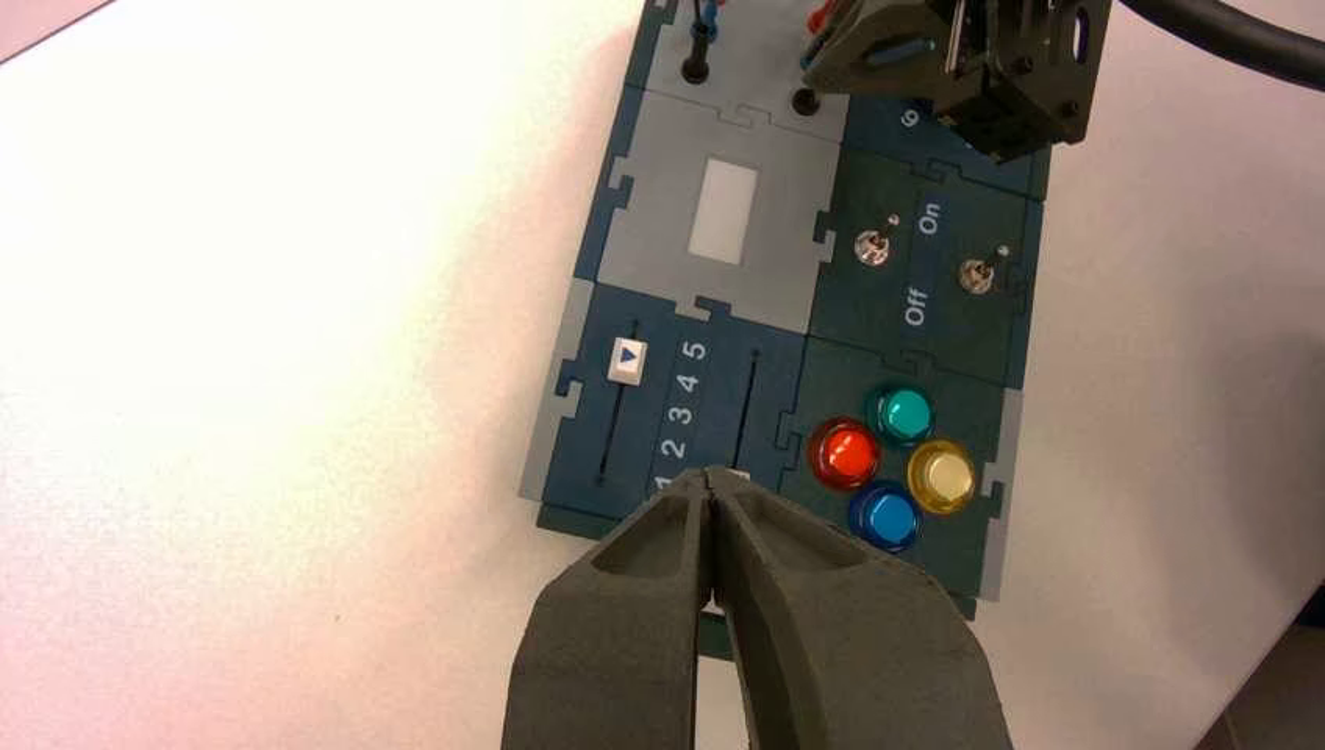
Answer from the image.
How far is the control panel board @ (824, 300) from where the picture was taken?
319 millimeters

